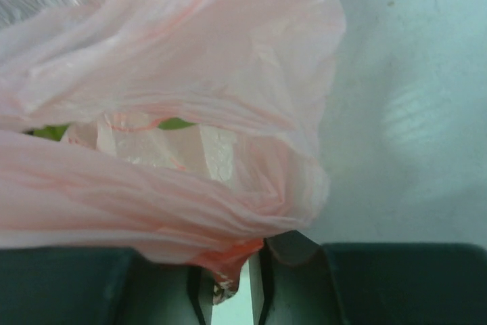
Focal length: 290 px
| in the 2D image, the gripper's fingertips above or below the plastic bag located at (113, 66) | Below. |
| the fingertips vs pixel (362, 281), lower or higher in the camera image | Higher. |
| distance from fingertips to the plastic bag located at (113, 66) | 3.7 in. |
